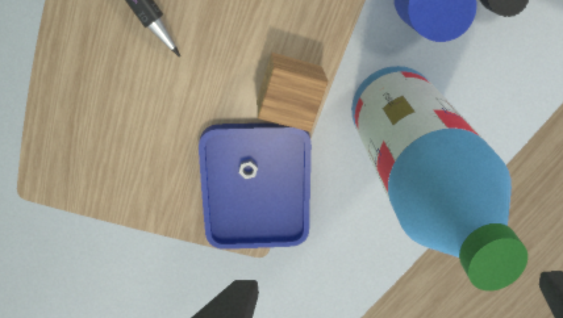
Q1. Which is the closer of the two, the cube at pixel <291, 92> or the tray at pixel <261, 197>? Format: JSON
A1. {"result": "cube"}

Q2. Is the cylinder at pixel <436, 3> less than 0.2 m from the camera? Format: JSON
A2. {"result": false}

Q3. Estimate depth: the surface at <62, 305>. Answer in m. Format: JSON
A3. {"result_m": 0.487}

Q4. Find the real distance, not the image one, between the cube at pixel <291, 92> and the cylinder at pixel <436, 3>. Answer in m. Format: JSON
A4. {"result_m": 0.113}

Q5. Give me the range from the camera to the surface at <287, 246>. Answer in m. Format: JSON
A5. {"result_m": 0.460}

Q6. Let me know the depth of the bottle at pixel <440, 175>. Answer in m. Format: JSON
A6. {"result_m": 0.273}

